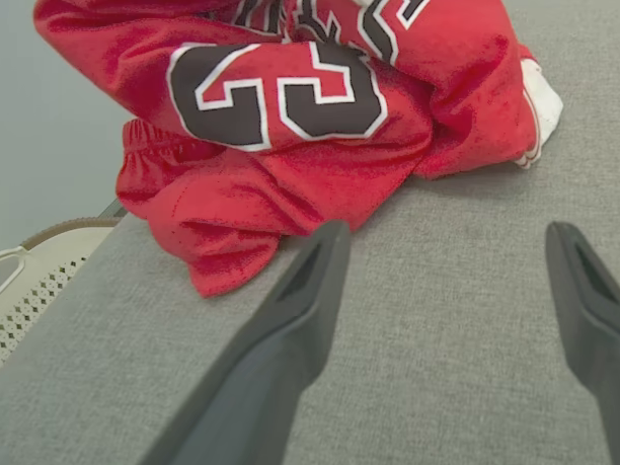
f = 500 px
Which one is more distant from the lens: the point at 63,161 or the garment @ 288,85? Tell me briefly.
The point at 63,161, by depth.

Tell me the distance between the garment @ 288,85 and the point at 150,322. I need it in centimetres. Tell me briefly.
My estimate is 12.0 centimeters.

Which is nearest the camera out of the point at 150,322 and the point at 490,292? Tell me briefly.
The point at 490,292, by the look of it.

